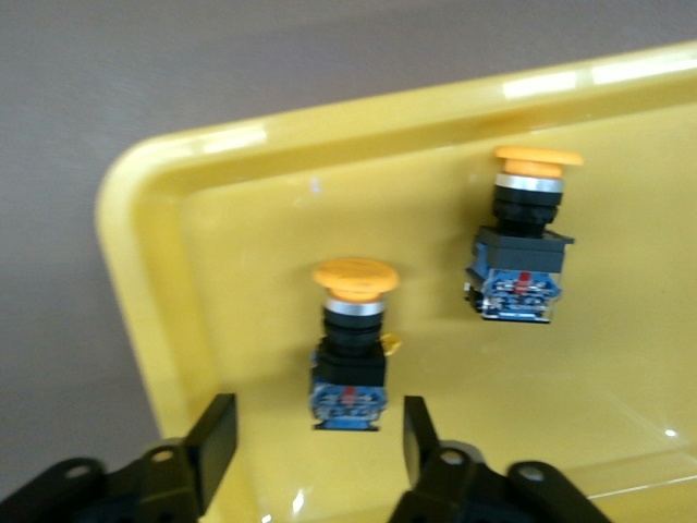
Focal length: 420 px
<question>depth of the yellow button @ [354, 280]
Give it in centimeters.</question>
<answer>Roughly 18 cm.</answer>
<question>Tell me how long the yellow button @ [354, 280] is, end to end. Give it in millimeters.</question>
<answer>Roughly 36 mm.</answer>
